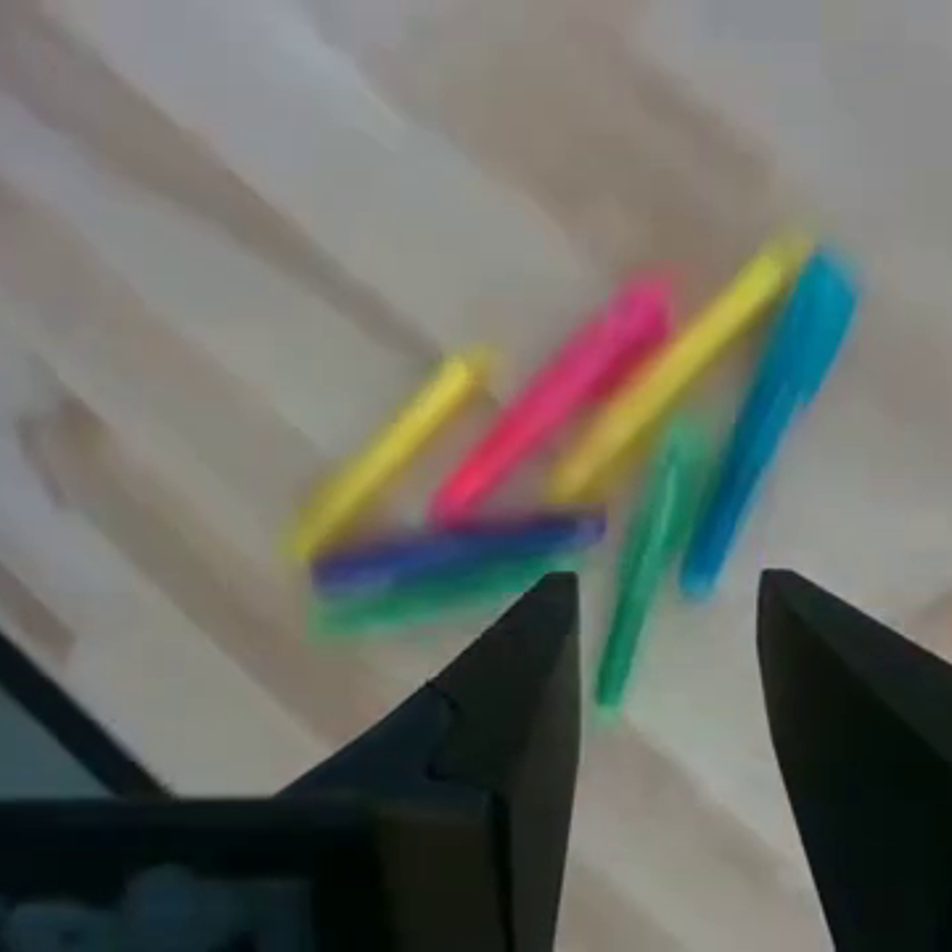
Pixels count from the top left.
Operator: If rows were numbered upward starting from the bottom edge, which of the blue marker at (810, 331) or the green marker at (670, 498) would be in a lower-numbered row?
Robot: The green marker.
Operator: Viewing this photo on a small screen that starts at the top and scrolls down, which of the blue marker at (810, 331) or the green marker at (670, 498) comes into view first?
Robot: The blue marker.
